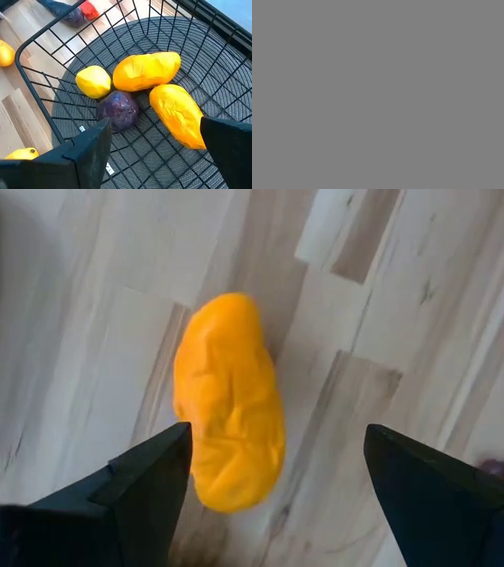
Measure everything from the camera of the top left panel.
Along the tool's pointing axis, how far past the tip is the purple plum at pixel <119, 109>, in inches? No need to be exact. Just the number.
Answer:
5
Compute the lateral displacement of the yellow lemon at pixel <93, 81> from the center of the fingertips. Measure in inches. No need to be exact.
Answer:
4 to the left
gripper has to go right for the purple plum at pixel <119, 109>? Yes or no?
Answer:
no
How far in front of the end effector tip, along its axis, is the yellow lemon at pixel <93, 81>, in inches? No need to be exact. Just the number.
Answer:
7
